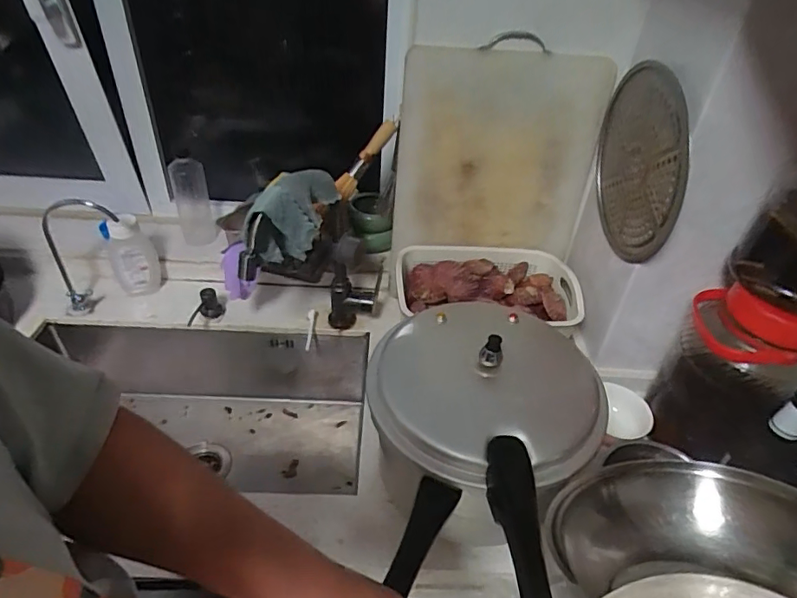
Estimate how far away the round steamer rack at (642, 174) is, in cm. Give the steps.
Endpoints: (642, 61), (642, 263)
Real span: about 30.4 cm
Span in the image = 263 - 61 = 202 px
Focal length: about 520 px
Depth = focal length * real span / span in the image = 520 * 30.4 / 202 = 78.3 cm
